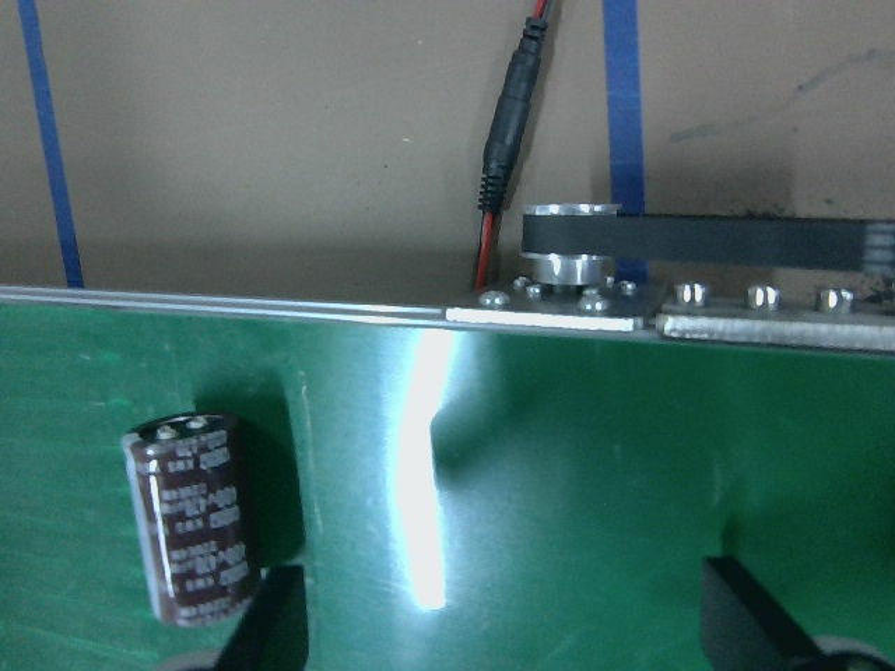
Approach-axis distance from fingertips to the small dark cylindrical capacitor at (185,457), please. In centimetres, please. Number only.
1.4
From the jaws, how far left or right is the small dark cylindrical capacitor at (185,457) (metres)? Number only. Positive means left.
+0.082
